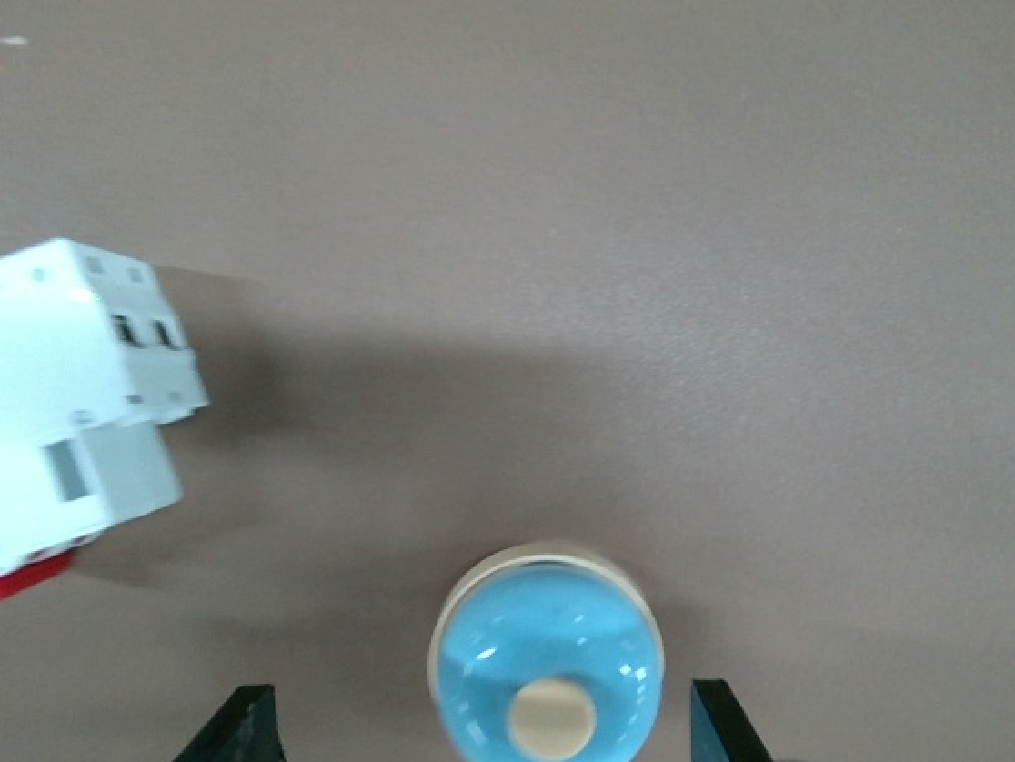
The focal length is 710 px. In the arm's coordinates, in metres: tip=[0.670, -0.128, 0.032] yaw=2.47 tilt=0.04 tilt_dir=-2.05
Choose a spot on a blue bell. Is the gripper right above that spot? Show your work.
Blue bell: pixel (546, 670)
Going straight down, the gripper lands at: (485, 682)
Error right in the picture ≈ 0.015 m
Error up in the picture ≈ 0.003 m
Picture right, in the arm's axes = (cos(yaw), sin(yaw)) = (cos(2.47), sin(2.47)) = (-0.783, 0.622)
Picture up, in the arm's axes = (-sin(yaw), cos(yaw)) = (-0.622, -0.783)
Move = error right · picture right + error up · picture up = 0.015 · (-0.783, 0.622) + 0.003 · (-0.622, -0.783) = (-0.014, 0.007) m
Goal = tip + move = (0.670, -0.128) + (-0.014, 0.007) = (0.656, -0.121) m
Distance to move = √((-0.014)² + 0.007²) = 0.016 m
Lined up (within 0.02 m)? 0.016 < 0.02, so yes
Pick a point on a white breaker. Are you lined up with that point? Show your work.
White breaker: pixel (57, 419)
Going straight down, the gripper lands at: (485, 682)
Error right in the picture ≈ -0.097 m
Error up in the picture ≈ 0.066 m
Picture right, in the arm's axes = (cos(yaw), sin(yaw)) = (cos(2.47), sin(2.47)) = (-0.783, 0.622)
Picture up, in the arm's axes = (-sin(yaw), cos(yaw)) = (-0.622, -0.783)
Move = error right · picture right + error up · picture up = -0.097 · (-0.783, 0.622) + 0.066 · (-0.622, -0.783) = (0.035, -0.112) m
Goal = tip + move = (0.670, -0.128) + (0.035, -0.112) = (0.705, -0.240) m
Distance to move = √(0.035² + (-0.112)²) = 0.117 m
Lined up (within 0.02 m)? 0.117 ≥ 0.02, so no
